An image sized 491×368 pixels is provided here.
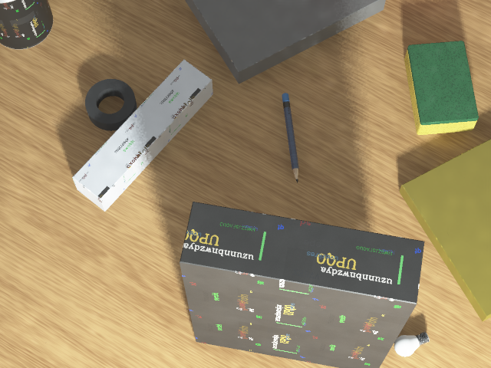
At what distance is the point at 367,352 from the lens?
97.2 cm

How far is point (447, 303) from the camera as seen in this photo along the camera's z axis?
42.66 inches

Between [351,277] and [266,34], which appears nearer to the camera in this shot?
[351,277]

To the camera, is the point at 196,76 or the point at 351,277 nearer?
the point at 351,277

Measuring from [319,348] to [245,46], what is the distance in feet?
1.210

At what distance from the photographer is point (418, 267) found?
0.806 m

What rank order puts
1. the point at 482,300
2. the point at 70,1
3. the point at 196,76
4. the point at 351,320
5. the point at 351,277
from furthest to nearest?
the point at 70,1 > the point at 196,76 > the point at 482,300 > the point at 351,320 > the point at 351,277

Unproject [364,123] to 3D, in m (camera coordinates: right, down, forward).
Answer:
(0.136, -0.069, 1.162)

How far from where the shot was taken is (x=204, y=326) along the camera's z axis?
99.8cm

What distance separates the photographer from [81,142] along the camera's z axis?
3.786 ft

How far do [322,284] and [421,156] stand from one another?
38.8cm

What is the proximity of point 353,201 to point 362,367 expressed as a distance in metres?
0.191

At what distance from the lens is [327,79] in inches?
46.59

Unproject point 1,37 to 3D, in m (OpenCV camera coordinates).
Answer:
(-0.281, -0.169, 1.175)

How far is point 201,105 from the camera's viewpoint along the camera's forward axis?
45.90 inches

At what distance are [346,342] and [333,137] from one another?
287 millimetres

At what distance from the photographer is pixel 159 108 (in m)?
1.128
